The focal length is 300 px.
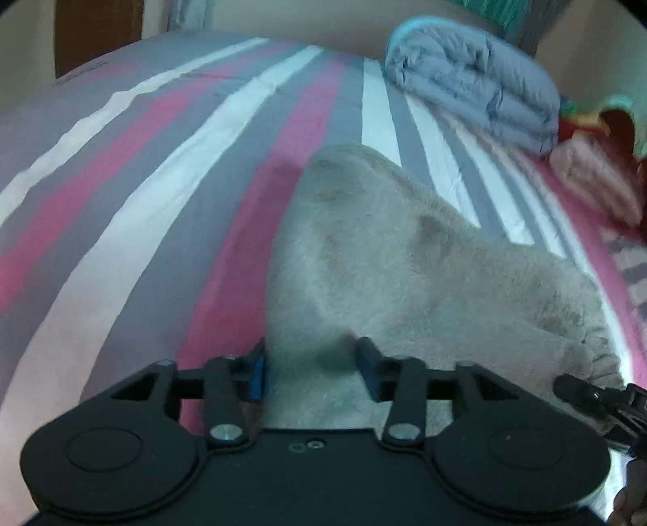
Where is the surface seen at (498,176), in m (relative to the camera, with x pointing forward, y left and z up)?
(0.428, -0.314, 0.173)

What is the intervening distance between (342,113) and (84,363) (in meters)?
0.438

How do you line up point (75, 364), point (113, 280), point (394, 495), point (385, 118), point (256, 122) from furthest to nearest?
point (385, 118)
point (256, 122)
point (113, 280)
point (75, 364)
point (394, 495)

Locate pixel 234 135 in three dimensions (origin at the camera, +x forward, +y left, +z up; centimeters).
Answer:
(29.5, 9.2, 15.5)

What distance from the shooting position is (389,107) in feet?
1.582

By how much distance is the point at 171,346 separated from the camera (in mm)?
147

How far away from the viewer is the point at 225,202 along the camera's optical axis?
0.741 feet

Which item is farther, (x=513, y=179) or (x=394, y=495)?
(x=513, y=179)

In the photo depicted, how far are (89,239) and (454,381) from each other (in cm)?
23.8

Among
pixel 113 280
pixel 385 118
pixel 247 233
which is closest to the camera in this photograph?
pixel 113 280

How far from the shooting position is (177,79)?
0.392 meters

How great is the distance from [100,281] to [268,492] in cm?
17.8

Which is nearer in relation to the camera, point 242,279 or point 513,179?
point 242,279

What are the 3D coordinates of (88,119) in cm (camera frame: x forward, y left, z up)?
(27.0, 31.2, 21.2)

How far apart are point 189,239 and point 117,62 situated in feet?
2.124

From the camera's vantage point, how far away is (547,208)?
428mm

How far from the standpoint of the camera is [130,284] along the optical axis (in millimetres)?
162

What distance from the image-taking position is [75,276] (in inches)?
5.96

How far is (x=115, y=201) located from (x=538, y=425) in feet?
0.941

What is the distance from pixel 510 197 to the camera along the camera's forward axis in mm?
387

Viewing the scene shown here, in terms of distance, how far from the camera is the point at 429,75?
1.855 ft

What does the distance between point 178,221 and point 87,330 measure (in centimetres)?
10.4

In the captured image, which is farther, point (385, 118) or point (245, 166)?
point (385, 118)
